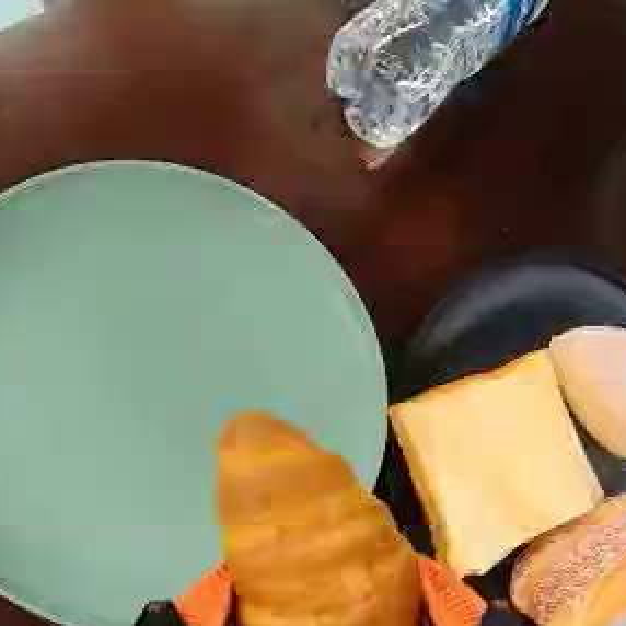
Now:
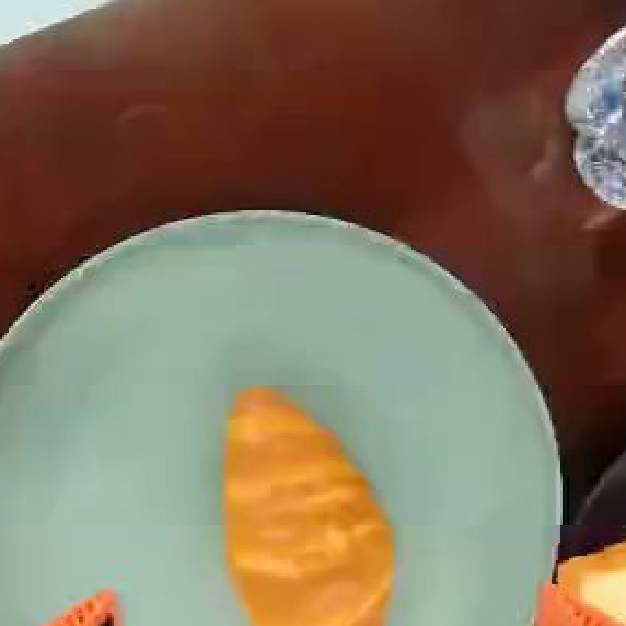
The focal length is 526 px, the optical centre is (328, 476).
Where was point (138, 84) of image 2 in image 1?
[14, 88]
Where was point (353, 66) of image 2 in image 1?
[172, 67]
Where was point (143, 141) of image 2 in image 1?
[22, 127]
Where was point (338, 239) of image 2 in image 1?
[175, 180]
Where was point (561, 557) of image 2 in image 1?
[392, 409]
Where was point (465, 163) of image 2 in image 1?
[266, 127]
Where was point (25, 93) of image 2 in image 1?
out of view
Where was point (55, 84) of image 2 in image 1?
out of view
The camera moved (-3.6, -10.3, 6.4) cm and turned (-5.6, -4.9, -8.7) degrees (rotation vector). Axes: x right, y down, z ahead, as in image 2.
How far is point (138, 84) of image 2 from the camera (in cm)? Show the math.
Match in image 1: (14, 88)
Lens distortion: too large to triangulate
Depth by eye ≈ 19.7 cm
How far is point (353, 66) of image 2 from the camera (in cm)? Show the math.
Match in image 1: (172, 67)
Lens distortion: too large to triangulate
Depth by eye ≈ 21.0 cm
